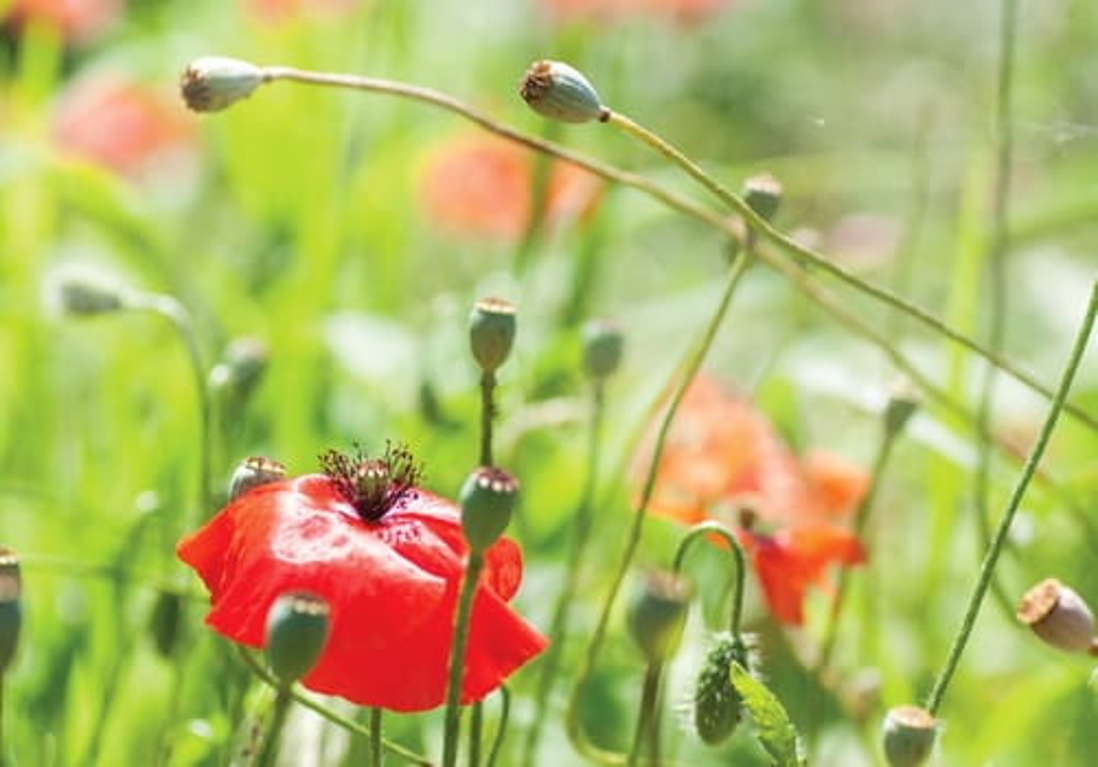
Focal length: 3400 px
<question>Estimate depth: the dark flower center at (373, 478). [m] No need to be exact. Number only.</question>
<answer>0.61</answer>
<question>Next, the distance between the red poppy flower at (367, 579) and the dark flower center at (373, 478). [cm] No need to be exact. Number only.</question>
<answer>4</answer>
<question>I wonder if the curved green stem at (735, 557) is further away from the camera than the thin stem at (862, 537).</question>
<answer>no</answer>
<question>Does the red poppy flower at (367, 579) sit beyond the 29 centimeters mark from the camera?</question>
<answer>yes</answer>
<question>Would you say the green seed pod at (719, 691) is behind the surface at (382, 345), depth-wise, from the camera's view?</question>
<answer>no</answer>
